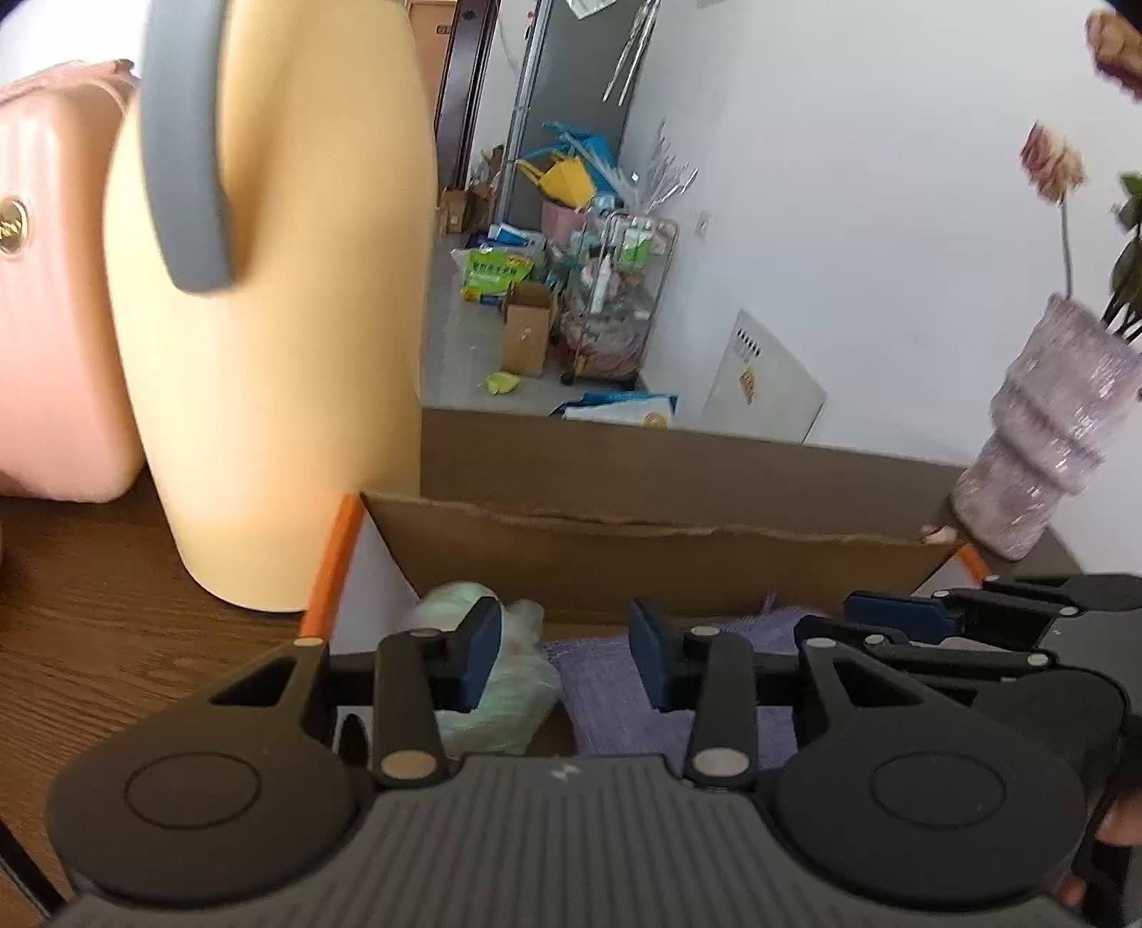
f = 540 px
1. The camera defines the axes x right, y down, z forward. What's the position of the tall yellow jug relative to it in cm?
(-8.3, -8.0, 11.6)
